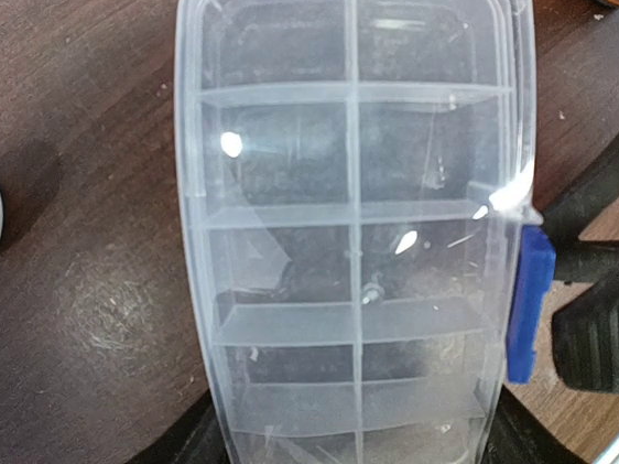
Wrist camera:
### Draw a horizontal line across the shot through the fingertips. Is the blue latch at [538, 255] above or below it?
Above.

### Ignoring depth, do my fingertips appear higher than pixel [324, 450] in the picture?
Yes.

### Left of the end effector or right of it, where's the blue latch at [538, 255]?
Right.

